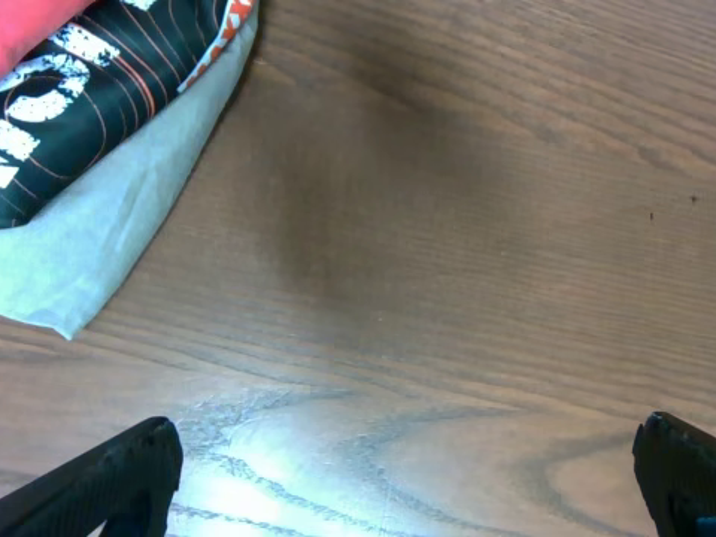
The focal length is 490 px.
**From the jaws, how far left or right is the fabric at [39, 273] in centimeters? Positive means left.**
+18.4

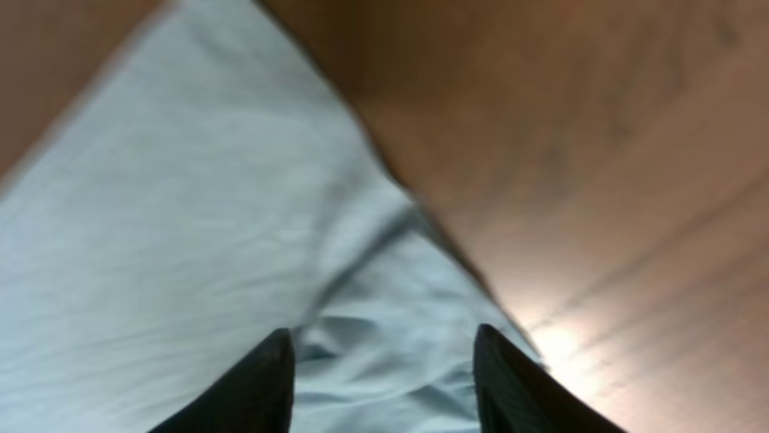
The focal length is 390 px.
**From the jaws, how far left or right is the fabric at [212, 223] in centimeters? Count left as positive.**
+9.2

